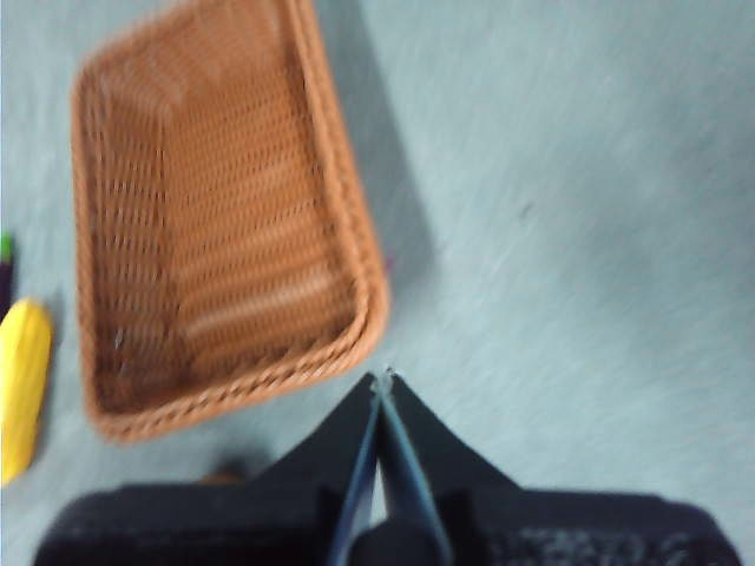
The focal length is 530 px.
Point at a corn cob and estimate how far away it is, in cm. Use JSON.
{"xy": [21, 382], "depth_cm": 38.0}
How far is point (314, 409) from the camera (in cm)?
32.3
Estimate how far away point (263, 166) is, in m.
0.380
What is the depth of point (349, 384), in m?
0.320
